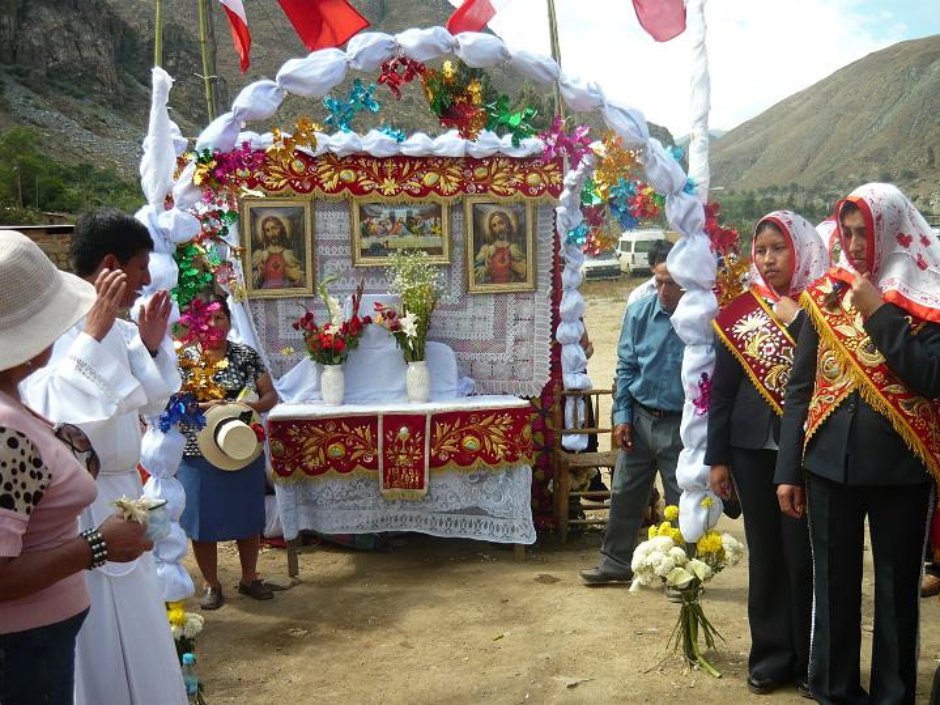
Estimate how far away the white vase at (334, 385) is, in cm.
593.0
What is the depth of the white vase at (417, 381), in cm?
601.2
